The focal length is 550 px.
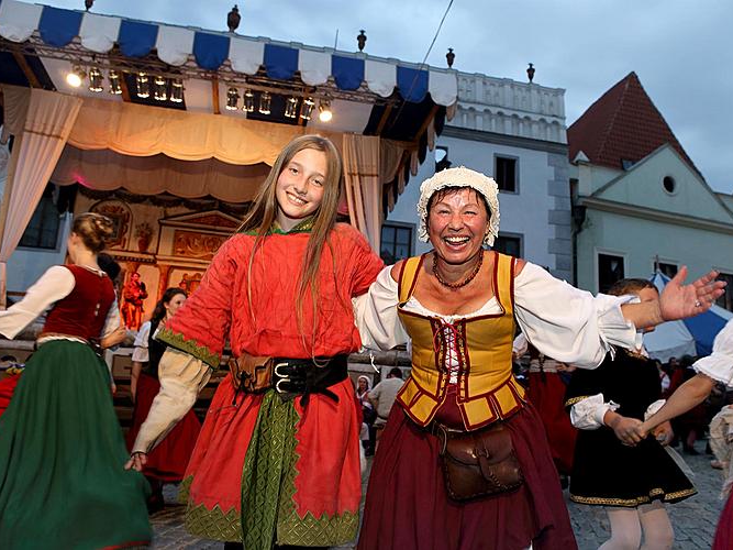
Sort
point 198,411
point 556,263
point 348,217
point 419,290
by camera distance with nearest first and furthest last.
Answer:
point 419,290
point 198,411
point 348,217
point 556,263

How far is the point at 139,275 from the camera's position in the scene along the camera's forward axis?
12.8 m

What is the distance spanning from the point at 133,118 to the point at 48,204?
691 centimetres

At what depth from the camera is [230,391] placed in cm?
211

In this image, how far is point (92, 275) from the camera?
12.2 ft

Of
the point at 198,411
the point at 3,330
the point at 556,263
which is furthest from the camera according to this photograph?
the point at 556,263

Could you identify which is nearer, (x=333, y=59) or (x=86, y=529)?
(x=86, y=529)

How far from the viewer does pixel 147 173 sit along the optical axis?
11.7 metres

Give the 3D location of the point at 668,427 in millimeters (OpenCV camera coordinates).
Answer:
(1699, 856, 3015)

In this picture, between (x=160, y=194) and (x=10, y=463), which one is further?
(x=160, y=194)

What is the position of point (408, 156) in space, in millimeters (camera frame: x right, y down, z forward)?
(844, -2376, 10962)

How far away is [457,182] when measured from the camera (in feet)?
7.41

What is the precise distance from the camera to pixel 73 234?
12.4 ft

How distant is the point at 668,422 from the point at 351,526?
2.02 m

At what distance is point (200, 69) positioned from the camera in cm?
925

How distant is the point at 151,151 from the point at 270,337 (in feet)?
30.4

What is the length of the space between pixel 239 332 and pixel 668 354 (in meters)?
13.6

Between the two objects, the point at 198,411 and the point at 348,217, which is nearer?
the point at 198,411

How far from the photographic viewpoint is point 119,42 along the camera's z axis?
8285mm

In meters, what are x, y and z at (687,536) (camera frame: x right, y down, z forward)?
(2.74, 2.23, 4.57)

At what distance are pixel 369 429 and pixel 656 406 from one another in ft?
20.6

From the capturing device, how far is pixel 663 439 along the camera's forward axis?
9.89ft

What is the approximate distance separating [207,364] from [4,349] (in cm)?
818
